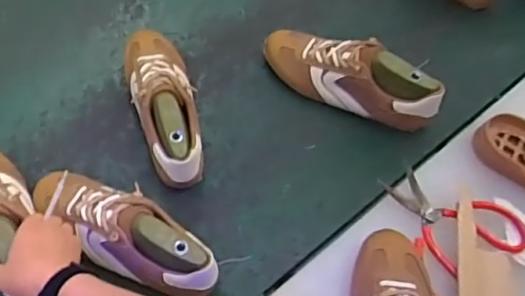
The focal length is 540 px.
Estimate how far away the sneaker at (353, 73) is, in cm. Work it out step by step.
Edge pixels: (264, 42), (441, 105)
Real span across the line of sight ≈ 27.7 cm
Span in the image = sqrt((441 - 264)^2 + (105 - 42)^2) = 188 px
Depth = focal length * real span / span in the image = 540 * 27.7 / 188 = 79.6 cm
